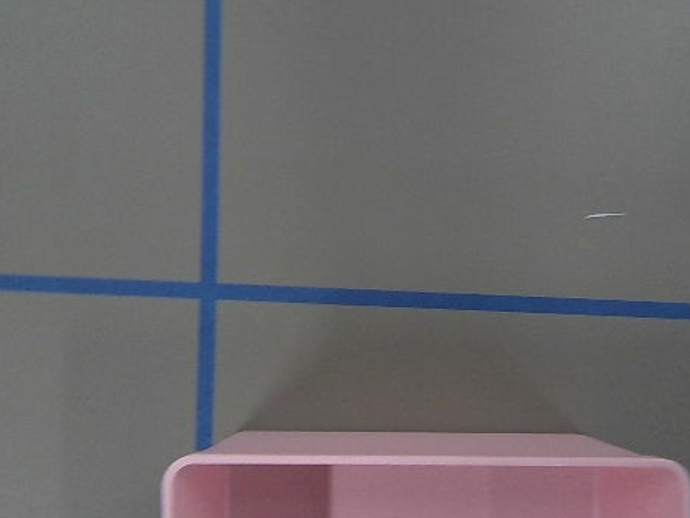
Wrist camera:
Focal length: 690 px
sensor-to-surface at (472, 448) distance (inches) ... 13.2
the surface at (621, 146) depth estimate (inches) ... 16.3
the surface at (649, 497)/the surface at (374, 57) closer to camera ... surface at (649, 497)
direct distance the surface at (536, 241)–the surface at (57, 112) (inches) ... 11.6
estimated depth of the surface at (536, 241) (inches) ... 16.3
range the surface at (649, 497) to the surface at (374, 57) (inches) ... 11.4
